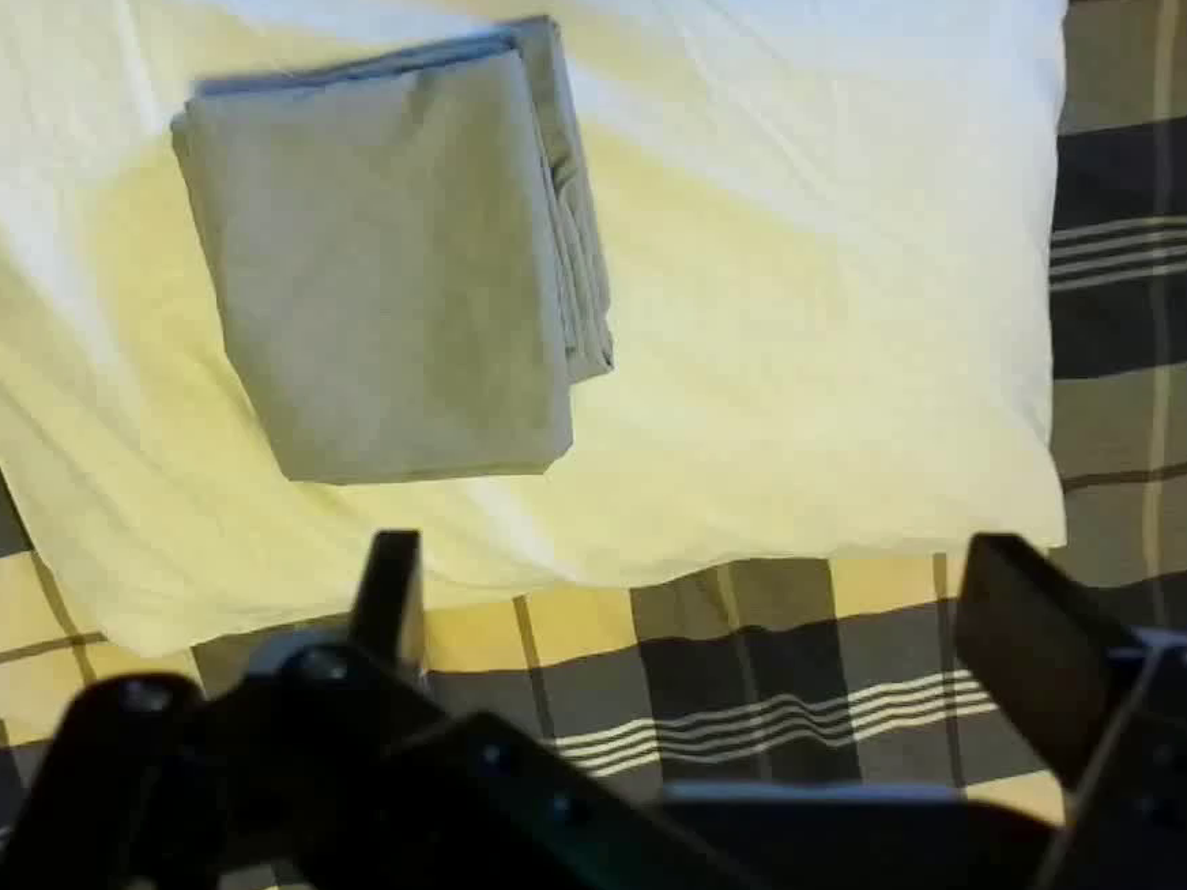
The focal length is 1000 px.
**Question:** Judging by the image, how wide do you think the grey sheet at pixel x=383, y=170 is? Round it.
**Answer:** About 20 centimetres, judging by the image.

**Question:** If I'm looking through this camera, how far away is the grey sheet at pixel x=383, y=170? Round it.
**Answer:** Maybe 50 centimetres.

